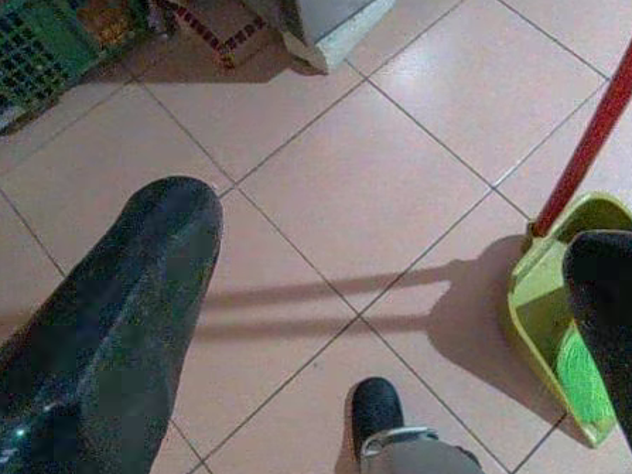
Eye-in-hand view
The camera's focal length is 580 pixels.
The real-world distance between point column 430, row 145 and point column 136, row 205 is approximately 0.858m.
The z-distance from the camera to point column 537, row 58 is 0.939m.
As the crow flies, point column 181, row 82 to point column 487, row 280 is 0.602m.
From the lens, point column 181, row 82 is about 0.990m away.
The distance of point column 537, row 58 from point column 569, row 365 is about 0.518m.
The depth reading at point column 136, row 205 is 0.088m.
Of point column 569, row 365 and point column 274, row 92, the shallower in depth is point column 569, row 365.
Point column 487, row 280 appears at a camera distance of 0.825m.
